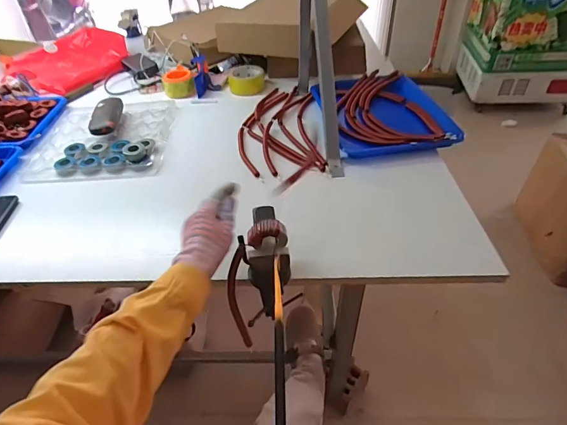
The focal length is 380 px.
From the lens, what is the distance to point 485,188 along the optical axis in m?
2.279

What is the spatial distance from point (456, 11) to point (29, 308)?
2.731 metres

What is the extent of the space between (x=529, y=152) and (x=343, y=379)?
65.67 inches

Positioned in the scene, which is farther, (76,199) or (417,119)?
(417,119)

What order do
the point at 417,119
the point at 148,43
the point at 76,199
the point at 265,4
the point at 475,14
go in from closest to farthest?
the point at 76,199 → the point at 417,119 → the point at 265,4 → the point at 148,43 → the point at 475,14

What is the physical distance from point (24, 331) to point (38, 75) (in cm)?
90.1

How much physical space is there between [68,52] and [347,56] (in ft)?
2.990

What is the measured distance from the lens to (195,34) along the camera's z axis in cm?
109.3

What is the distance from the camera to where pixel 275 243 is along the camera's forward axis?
481mm

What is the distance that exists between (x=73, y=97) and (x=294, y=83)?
62.3 cm

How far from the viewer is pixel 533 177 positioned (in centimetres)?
159.4

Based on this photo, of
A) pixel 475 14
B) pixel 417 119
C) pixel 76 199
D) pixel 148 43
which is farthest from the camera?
pixel 475 14

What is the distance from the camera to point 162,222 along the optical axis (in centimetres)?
76.8

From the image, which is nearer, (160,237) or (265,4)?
(160,237)

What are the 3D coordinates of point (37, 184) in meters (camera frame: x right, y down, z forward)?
(-0.510, -0.057, 0.746)

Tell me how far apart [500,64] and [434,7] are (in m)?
0.572

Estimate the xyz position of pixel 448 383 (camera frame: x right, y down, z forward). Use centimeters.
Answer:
(58.6, 61.3, 142.8)

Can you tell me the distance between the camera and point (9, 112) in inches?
34.57

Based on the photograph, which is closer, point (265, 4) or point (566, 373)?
point (265, 4)

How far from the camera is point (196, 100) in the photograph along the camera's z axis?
0.998 metres

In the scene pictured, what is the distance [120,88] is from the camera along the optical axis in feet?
3.569

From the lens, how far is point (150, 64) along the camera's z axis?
3.595 feet

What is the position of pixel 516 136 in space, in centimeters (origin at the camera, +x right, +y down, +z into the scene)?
(118.8, -39.0, 208.7)
